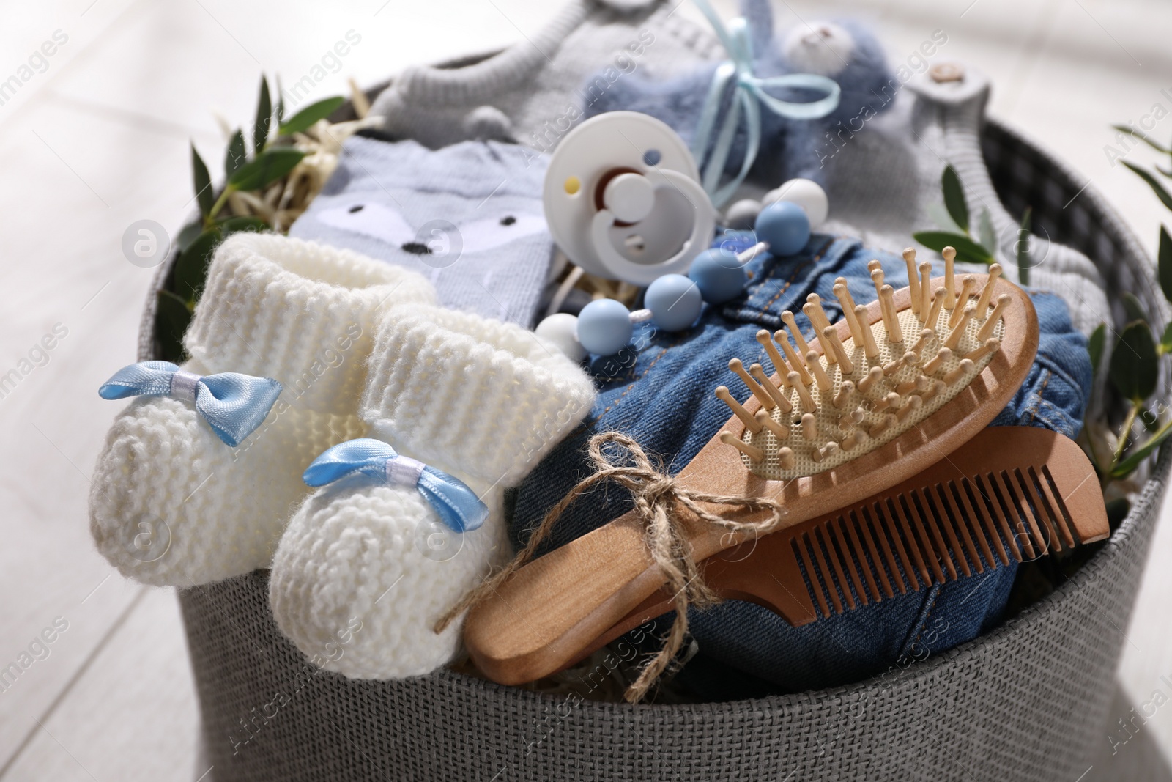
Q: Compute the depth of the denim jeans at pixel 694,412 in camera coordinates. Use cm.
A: 39.7
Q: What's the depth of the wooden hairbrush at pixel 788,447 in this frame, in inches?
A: 14.4
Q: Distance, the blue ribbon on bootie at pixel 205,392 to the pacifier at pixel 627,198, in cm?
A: 13.3
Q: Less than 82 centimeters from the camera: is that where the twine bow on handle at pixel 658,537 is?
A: yes
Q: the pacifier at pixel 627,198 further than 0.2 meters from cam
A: yes
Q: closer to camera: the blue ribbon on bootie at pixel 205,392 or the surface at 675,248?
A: blue ribbon on bootie at pixel 205,392
